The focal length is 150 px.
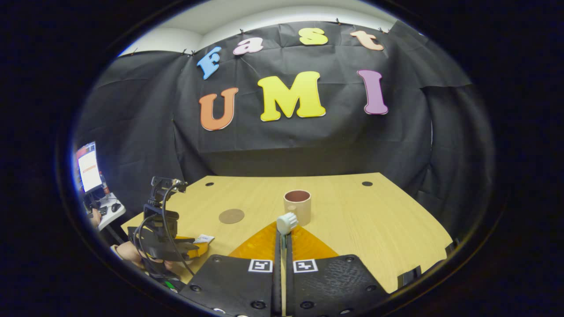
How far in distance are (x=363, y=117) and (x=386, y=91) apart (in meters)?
0.265

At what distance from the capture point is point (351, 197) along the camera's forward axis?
49.7 cm

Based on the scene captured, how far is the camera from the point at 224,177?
2.915ft

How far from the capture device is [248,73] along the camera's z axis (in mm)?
692

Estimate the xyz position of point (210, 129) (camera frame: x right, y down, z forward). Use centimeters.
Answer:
(-45.1, -31.5, 82.7)

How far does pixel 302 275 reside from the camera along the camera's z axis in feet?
0.190

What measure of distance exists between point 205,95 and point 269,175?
0.783 m

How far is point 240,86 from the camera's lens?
28.79 inches

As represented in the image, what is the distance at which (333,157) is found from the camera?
28.01 inches

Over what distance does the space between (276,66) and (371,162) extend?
818 millimetres

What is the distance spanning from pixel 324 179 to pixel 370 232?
42.0 centimetres

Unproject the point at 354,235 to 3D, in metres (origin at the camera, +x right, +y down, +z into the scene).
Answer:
(0.192, 0.187, 0.309)

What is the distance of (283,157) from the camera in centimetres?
76.8

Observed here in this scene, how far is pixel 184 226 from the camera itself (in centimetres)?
39.5

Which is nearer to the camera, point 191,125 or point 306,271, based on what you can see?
point 306,271

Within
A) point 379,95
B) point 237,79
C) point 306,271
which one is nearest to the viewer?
point 306,271

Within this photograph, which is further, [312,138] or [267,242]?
[312,138]

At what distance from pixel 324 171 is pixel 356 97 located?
49.0 centimetres

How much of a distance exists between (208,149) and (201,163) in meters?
0.124

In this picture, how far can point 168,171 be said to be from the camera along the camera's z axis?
31.08 inches

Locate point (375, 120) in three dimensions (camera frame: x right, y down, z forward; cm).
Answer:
(49.4, -30.9, 59.9)

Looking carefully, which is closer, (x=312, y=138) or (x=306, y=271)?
(x=306, y=271)

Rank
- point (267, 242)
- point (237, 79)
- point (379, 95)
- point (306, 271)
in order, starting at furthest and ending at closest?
point (237, 79)
point (379, 95)
point (267, 242)
point (306, 271)
